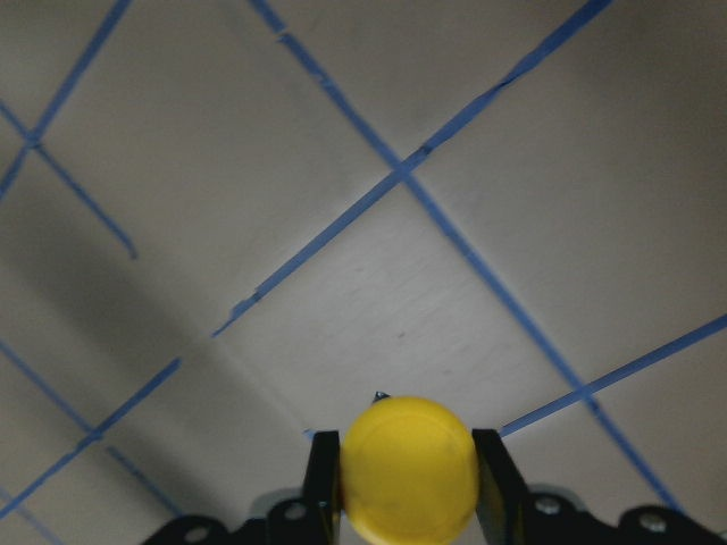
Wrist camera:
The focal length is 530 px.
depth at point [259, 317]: 49.6 centimetres
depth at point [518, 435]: 48.0 centimetres
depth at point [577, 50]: 34.3 centimetres
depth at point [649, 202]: 37.1 centimetres
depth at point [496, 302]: 43.0 centimetres
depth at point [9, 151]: 48.8 centimetres
